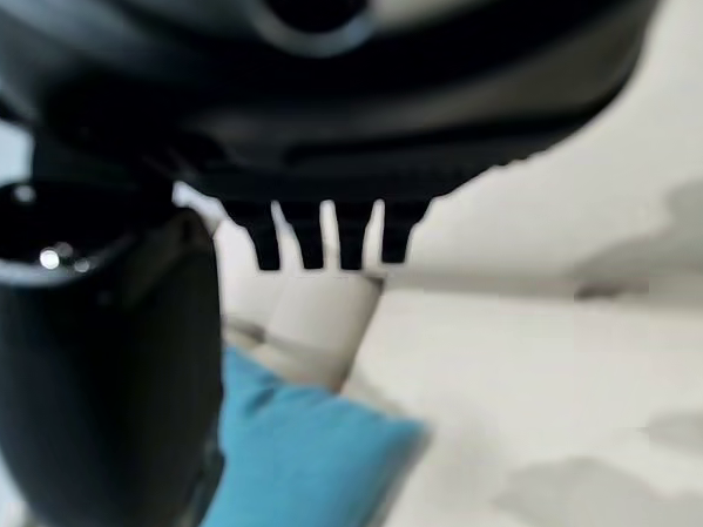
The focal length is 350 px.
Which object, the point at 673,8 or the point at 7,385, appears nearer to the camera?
the point at 7,385

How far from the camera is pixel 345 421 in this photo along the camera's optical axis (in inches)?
15.17

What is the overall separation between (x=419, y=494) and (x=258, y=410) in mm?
202

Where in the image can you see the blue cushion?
(303,457)

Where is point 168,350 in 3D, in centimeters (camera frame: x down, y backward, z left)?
(1.5, -6.0, 3.1)

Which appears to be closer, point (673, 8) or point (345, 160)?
point (345, 160)

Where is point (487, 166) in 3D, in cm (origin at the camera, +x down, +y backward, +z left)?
(-2.1, -7.7, -2.9)

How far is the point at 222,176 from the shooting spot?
7.1 cm

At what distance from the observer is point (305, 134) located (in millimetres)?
58

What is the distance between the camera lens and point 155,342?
0.056m

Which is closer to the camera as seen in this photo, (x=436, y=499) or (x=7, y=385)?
(x=7, y=385)

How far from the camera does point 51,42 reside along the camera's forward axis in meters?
0.045

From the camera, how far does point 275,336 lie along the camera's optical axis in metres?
0.661

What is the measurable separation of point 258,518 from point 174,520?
0.370 m

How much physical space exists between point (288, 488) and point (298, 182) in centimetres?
39.0

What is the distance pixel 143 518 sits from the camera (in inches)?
2.55

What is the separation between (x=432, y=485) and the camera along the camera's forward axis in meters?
0.364

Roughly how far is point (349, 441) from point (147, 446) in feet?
1.139
